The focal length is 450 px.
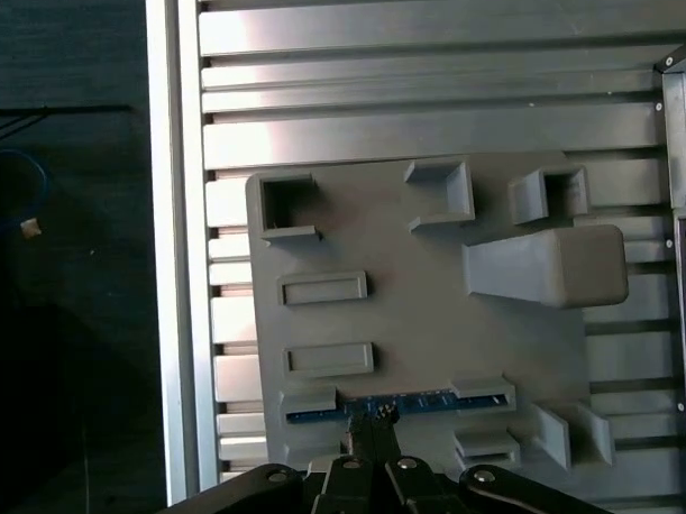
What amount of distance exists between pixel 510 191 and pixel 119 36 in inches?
49.09

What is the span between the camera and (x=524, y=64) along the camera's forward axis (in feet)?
1.00

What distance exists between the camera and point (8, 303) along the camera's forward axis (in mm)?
1134

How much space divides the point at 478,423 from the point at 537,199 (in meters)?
0.15

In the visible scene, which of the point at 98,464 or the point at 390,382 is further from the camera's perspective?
the point at 98,464

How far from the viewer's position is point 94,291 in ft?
3.74

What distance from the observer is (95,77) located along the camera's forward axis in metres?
1.17

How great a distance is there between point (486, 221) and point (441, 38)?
131 mm

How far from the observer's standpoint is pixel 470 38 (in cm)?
30.6

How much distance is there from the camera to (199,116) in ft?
1.00

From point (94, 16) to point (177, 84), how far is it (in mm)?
1148

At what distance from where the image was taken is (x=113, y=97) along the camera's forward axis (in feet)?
3.82

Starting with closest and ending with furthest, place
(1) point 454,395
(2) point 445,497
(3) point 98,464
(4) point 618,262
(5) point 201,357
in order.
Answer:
(2) point 445,497 < (4) point 618,262 < (1) point 454,395 < (5) point 201,357 < (3) point 98,464

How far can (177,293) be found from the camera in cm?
30.3

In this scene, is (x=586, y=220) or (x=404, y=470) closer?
(x=404, y=470)

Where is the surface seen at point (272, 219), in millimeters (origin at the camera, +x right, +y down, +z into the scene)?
(-43, -23, 273)

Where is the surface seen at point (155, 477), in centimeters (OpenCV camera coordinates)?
(-47.8, 56.3, 112.1)

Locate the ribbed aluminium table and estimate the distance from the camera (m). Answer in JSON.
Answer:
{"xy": [435, 107], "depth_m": 0.305}
